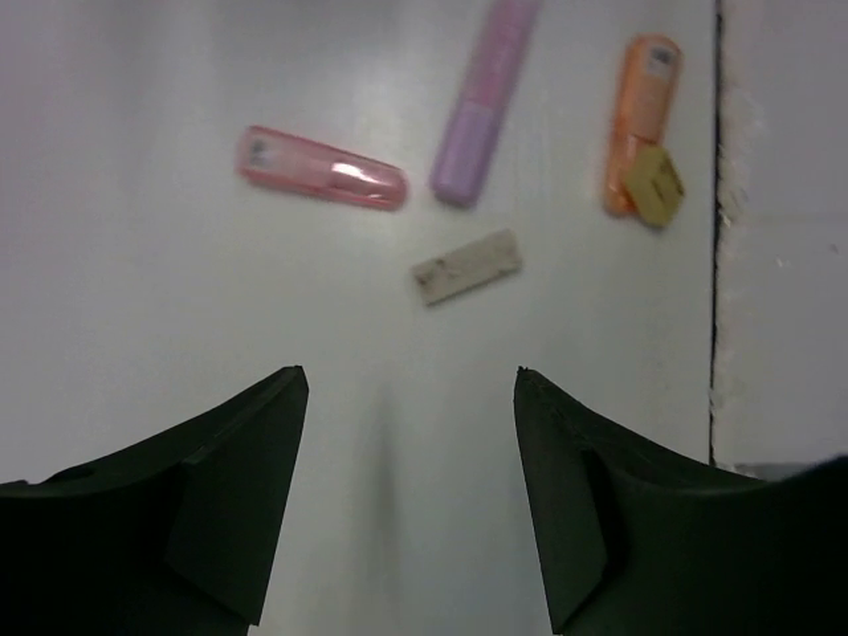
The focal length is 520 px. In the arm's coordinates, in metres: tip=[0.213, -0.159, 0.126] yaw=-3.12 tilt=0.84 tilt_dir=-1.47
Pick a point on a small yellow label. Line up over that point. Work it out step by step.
Small yellow label: pixel (652, 182)
Spot straight below the gripper: (436, 345)
Gap right in the picture ≈ 0.103 m
Gap up in the picture ≈ 0.077 m
Picture right, in the arm's axes = (cos(yaw), sin(yaw)) = (cos(-3.12), sin(-3.12)) = (-1.000, -0.022)
Picture up, in the arm's axes = (-sin(yaw), cos(yaw)) = (0.022, -1.000)
Move = gap right · picture right + gap up · picture up = 0.103 · (-1.000, -0.022) + 0.077 · (0.022, -1.000) = (-0.101, -0.079) m
Goal = tip + move = (0.213, -0.159) + (-0.101, -0.079) = (0.112, -0.238) m
Distance to move = √((-0.101)² + (-0.079)²) = 0.128 m
Lined up before the move (within 0.02 m)? 0.128 ≥ 0.02, so no
